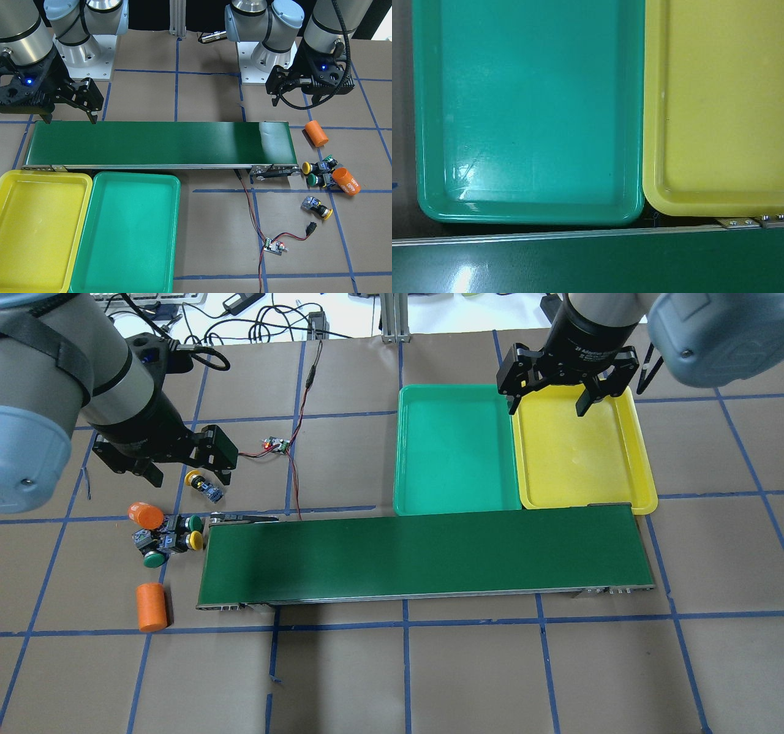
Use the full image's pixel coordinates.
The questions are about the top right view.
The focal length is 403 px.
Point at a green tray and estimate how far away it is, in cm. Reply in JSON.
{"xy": [530, 100], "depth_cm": 45.6}
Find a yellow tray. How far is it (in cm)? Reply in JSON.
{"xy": [754, 84], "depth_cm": 43.9}
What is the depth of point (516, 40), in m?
0.449
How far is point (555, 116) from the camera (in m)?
0.456
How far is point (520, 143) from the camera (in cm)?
46.2
